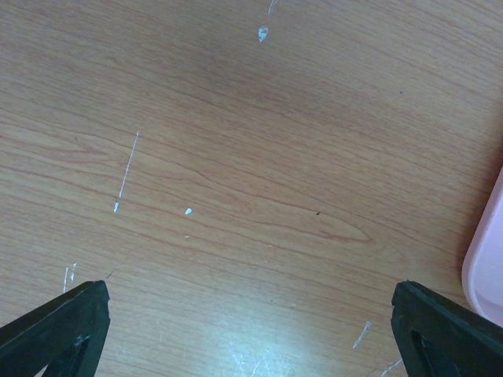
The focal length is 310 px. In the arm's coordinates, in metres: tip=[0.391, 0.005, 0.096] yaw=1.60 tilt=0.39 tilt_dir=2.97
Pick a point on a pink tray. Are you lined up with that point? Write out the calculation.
Pink tray: at (482, 266)
Going straight down, the gripper lands at: (239, 242)
Error right in the image ≈ 0.149 m
Error up in the image ≈ -0.017 m
Image right, in the arm's axes = (cos(yaw), sin(yaw)) = (cos(1.60), sin(1.60)) = (-0.029, 1.000)
Image up, in the arm's axes = (-sin(yaw), cos(yaw)) = (-1.000, -0.029)
Move = error right × image right + error up × image up = 0.149 × (-0.029, 1.000) + (-0.017) × (-1.000, -0.029) = (0.013, 0.149) m
Goal = tip + move = (0.391, 0.005) + (0.013, 0.149) = (0.404, 0.154) m
Length of the move = √(0.013² + 0.149²) = 0.150 m
Lined up (within 0.02 m)? 0.150 ≥ 0.02, so no
